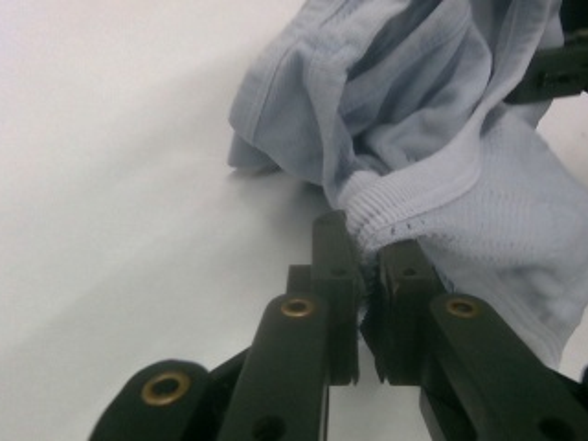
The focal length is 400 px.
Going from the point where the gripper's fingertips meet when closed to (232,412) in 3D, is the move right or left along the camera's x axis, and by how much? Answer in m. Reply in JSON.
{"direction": "left", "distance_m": 0.024}

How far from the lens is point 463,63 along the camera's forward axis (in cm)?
15.8

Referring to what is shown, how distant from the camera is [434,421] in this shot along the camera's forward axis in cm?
7.1

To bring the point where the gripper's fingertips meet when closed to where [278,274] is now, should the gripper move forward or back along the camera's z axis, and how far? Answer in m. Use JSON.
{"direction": "forward", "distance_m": 0.100}

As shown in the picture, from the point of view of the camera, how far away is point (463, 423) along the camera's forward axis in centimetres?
6.4

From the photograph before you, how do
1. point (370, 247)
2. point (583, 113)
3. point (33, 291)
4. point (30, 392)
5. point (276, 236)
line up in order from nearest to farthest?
point (370, 247)
point (30, 392)
point (33, 291)
point (276, 236)
point (583, 113)

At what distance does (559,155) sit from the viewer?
337mm

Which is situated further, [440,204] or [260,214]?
[260,214]

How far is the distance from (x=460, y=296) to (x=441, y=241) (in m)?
0.031

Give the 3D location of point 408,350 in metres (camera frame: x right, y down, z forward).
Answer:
(0.023, 0.026, 0.080)

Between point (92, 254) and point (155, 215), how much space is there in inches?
1.41

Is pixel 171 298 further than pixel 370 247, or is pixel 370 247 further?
pixel 171 298

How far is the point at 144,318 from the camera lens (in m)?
0.186

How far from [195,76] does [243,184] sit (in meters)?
0.103

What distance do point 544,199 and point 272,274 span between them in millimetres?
137

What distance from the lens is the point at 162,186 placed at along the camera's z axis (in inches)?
9.04

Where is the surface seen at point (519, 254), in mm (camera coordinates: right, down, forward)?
(60, 9, 102)

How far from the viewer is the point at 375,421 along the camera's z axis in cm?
18.0

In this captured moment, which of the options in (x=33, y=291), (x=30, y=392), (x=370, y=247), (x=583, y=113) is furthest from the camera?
(x=583, y=113)

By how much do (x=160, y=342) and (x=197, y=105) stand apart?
0.161 m

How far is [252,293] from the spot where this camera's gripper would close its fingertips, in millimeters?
103

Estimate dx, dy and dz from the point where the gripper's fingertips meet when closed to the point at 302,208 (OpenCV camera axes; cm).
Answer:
(-1.1, -1.5, 12.9)

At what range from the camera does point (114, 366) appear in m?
0.172

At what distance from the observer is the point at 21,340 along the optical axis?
17.1 cm

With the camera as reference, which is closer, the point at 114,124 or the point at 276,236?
the point at 276,236

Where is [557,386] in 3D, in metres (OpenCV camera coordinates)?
(0.035, 0.022, 0.051)

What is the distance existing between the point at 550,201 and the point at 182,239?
0.168 meters
